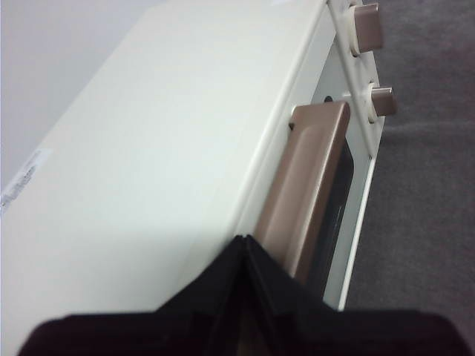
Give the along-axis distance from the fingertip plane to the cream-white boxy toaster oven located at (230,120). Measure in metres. Approximately 0.066 metres
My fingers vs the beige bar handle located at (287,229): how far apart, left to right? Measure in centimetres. Right by 1.7 centimetres
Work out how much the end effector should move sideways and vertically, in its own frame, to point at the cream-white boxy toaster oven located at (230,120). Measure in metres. Left by 0.008 metres, then up by 0.039 metres
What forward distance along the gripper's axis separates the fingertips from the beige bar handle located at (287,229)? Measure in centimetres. Approximately 1.6 centimetres
